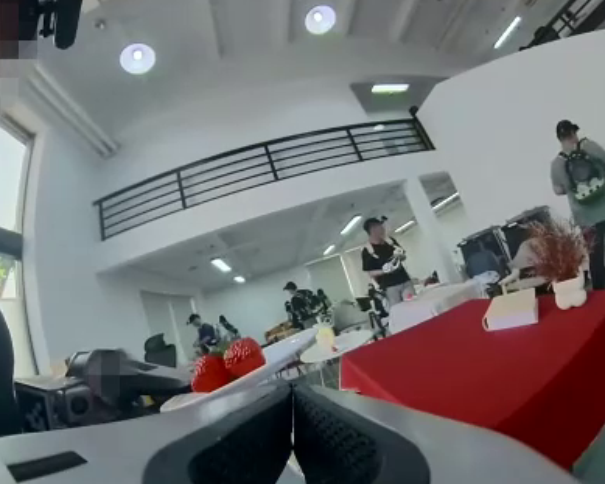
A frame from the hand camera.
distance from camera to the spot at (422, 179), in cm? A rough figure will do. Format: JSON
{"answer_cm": 404}

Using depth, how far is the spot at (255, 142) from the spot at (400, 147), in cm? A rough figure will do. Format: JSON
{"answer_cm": 261}

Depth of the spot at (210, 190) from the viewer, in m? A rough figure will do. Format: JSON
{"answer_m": 3.52}

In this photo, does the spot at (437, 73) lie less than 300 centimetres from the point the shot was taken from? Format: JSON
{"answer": false}

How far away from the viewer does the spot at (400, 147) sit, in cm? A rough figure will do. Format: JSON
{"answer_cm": 413}

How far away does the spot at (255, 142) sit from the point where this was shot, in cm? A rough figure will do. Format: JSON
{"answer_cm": 385}

